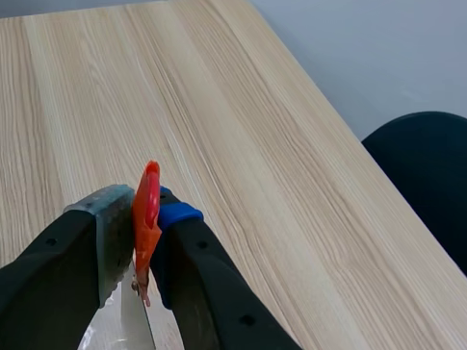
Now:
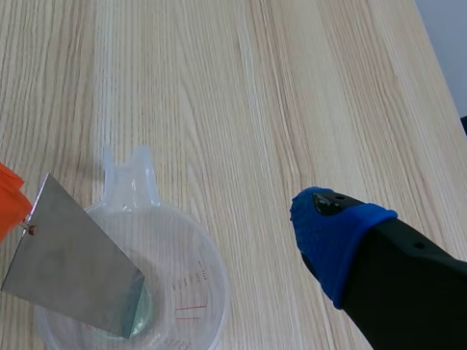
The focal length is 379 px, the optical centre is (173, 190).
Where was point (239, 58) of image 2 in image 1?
[171, 155]
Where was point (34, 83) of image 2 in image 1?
[22, 227]
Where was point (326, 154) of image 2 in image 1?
[260, 206]
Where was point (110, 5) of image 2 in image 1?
[63, 148]
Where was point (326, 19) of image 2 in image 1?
[231, 100]
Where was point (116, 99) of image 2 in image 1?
hidden
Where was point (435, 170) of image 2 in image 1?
[352, 189]
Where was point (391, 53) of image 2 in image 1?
[290, 108]
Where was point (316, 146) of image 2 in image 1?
[250, 203]
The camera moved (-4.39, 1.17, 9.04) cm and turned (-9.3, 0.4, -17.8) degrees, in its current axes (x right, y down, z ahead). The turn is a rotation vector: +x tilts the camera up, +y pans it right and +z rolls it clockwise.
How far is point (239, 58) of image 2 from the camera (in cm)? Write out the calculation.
Match in image 1: (171, 155)
Lens distortion: small
With the camera's turn undone = (171, 155) rotated by (9.3, -0.4, 17.8) degrees = (189, 93)
Disparity in x = 189 - 239 = -50 px
Pixels from centre = 189 - 173 = 16 px
Depth = (focal length × move right - pixels from centre × move ahead) / disparity = (379 × (-4.39) - 16 × 9.04) / (-50) = (-1663.81 - 144.64) / (-50) = -1808.45 / (-50) = 36.2 cm
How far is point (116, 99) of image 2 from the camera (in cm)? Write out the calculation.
Match in image 1: hidden, so can't triangulate
Estimated depth ≈ 31.3 cm
